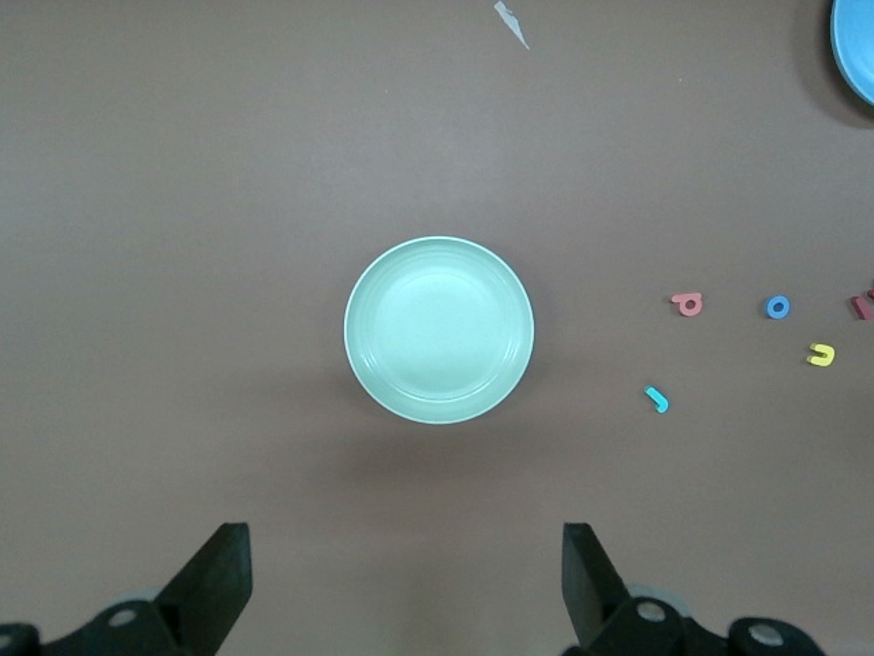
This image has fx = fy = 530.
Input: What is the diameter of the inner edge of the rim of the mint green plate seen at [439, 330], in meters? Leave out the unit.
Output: 0.19
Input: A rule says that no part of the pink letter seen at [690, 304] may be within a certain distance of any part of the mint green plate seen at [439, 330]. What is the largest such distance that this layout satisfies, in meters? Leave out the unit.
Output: 0.16
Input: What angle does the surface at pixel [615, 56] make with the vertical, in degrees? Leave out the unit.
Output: 90
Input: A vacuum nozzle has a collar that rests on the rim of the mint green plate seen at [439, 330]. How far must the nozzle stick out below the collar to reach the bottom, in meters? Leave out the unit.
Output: 0.02
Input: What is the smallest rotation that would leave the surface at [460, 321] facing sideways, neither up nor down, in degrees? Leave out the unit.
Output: 89
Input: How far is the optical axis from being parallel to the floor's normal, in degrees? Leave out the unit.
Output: 8
